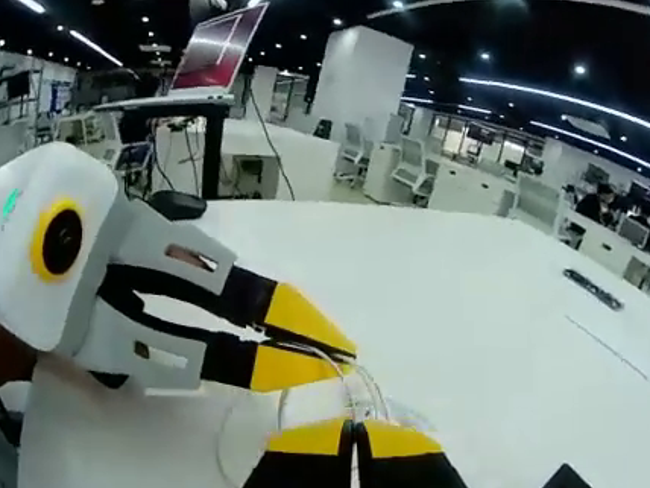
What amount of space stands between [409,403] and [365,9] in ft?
17.855

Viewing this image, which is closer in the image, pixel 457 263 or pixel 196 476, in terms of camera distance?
pixel 196 476

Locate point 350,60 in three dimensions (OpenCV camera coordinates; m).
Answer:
(0.333, -2.999, 4.589)

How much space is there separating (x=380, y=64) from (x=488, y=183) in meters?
3.319

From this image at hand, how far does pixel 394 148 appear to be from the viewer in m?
3.875

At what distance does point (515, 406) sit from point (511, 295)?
0.794 ft

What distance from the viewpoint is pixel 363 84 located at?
4804mm

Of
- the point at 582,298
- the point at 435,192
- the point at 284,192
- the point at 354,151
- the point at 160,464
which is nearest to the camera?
the point at 160,464

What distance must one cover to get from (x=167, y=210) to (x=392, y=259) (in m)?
0.366

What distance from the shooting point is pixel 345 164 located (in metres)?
4.968

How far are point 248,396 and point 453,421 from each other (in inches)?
5.99

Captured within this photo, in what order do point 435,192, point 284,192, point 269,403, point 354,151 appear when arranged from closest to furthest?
point 269,403 → point 284,192 → point 435,192 → point 354,151

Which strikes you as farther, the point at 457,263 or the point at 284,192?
the point at 284,192

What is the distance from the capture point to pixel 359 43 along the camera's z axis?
178.26 inches

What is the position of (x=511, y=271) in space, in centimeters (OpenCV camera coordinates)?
(33.8, 4.3, 51.4)

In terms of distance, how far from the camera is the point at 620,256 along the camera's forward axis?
158.7 cm

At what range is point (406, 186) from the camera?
3.610 meters

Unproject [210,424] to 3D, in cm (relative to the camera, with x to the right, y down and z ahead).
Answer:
(-7.8, 11.5, 17.7)

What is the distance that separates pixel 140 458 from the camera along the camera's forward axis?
13.7 cm

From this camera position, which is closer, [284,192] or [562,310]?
[562,310]

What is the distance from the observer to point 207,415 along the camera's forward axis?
183mm

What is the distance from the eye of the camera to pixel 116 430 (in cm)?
14.7

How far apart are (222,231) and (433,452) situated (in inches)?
16.81
